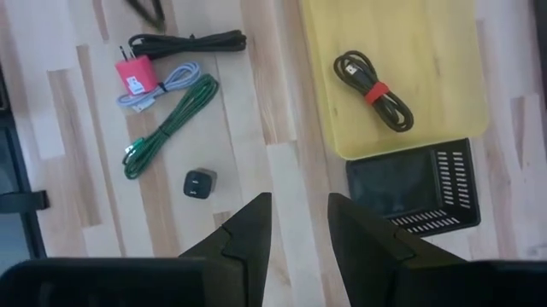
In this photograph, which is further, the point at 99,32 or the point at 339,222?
the point at 99,32

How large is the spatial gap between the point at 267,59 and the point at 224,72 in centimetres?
6.1

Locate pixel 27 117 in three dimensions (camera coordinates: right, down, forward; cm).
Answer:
(-32.4, -5.0, 36.1)

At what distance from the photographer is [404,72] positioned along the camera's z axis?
1.248 ft

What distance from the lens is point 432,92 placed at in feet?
1.257

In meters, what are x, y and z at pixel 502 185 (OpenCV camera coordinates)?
(0.329, 0.043, 0.395)

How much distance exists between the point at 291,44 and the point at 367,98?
124 millimetres

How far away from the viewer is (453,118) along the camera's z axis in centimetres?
38.1

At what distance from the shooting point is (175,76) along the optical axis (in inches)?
14.19

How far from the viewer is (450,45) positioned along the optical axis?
1.233ft

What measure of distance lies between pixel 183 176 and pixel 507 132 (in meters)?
0.460

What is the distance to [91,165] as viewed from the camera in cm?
36.8

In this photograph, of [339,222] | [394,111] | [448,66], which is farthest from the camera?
[448,66]

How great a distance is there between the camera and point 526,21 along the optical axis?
0.383 meters

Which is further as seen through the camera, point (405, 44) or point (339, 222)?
point (405, 44)

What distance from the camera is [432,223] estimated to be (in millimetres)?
356

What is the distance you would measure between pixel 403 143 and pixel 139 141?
35.7 centimetres

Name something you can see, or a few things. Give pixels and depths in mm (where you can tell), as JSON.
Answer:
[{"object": "green cable", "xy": [167, 124]}, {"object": "tiny black cube", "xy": [199, 184], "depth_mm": 334}, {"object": "red tie", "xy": [374, 89]}, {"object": "yellow bin", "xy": [427, 51], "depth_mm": 380}]
